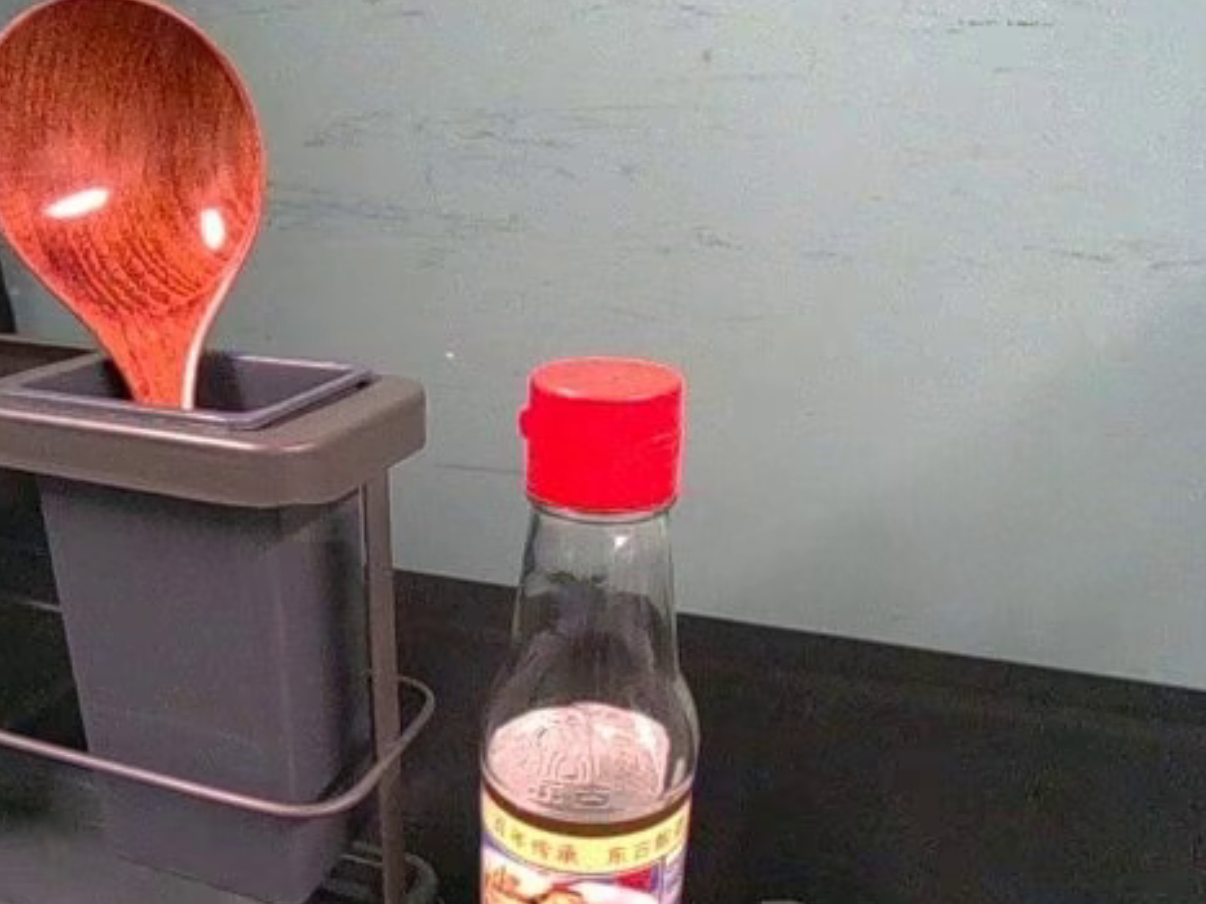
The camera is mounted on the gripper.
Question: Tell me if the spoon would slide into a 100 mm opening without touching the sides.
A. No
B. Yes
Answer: B. Yes

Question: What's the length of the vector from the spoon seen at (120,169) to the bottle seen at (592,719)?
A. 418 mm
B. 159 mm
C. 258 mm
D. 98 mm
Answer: B. 159 mm

